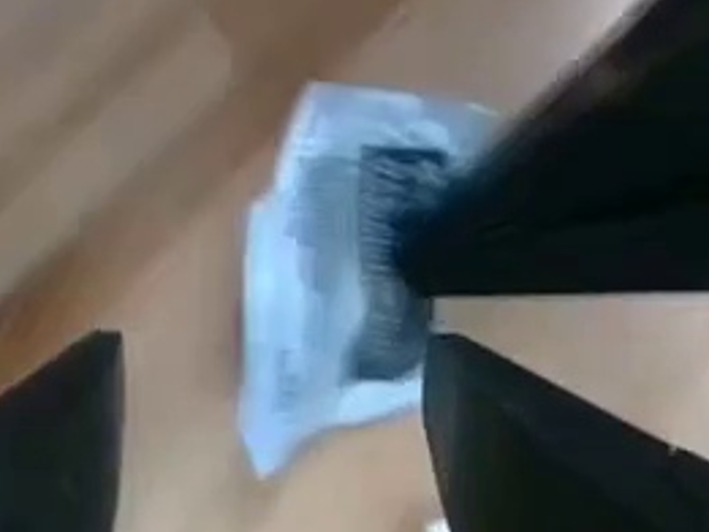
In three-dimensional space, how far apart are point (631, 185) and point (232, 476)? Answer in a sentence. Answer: The distance separating point (631, 185) and point (232, 476) is roughly 2.9in.
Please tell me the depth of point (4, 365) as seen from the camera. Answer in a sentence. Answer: In this image, the depth of point (4, 365) is roughly 4.0in.
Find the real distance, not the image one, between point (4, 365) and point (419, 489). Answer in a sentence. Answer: As the crow flies, point (4, 365) to point (419, 489) is 3.2in.
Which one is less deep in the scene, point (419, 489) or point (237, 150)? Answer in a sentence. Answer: Of point (419, 489) and point (237, 150), nearest the camera position is point (237, 150).
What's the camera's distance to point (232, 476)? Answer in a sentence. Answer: The distance between the lens and point (232, 476) is 5.1in.
